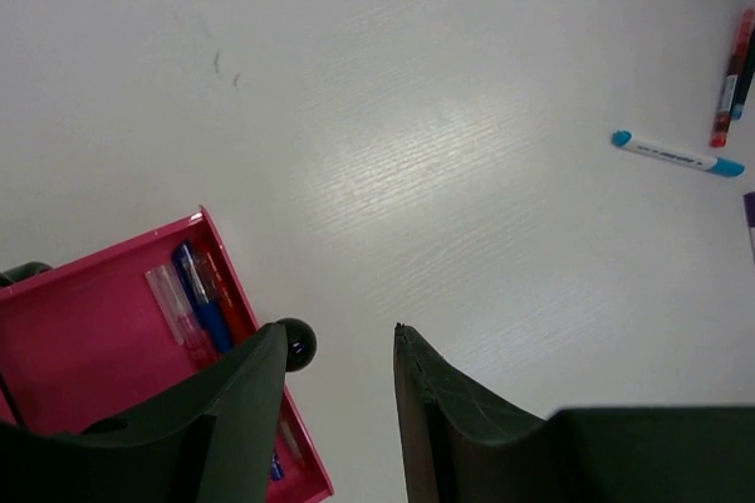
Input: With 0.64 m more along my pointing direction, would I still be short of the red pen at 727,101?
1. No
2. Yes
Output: 1
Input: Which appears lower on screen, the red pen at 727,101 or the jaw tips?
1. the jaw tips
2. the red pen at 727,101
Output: 1
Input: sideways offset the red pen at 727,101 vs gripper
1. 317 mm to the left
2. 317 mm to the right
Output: 2
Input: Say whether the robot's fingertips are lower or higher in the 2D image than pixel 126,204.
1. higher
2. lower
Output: 2
